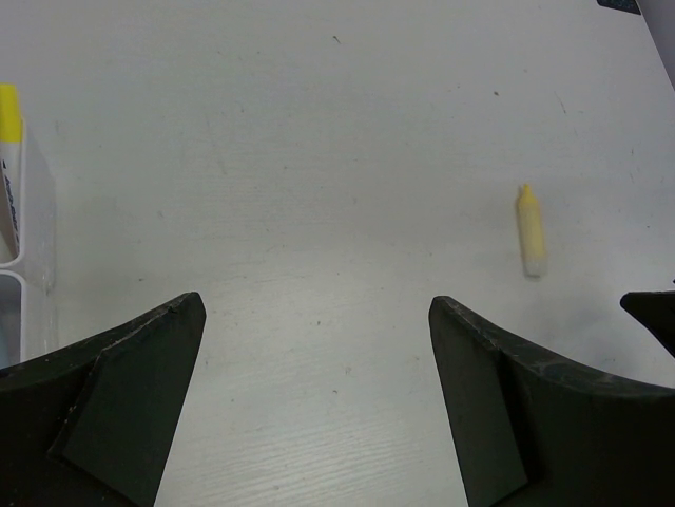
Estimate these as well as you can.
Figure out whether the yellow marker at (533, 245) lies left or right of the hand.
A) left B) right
B)
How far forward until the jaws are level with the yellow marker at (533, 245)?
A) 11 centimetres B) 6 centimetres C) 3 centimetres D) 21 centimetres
D)
